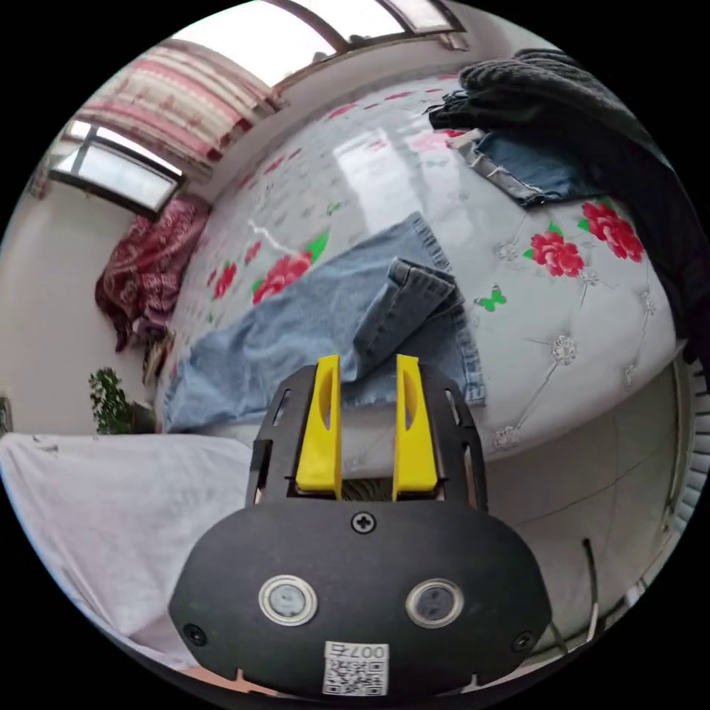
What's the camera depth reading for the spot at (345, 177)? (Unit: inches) 16.7
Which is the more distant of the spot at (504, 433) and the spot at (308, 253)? spot at (308, 253)
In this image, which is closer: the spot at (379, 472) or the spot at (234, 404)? spot at (379, 472)
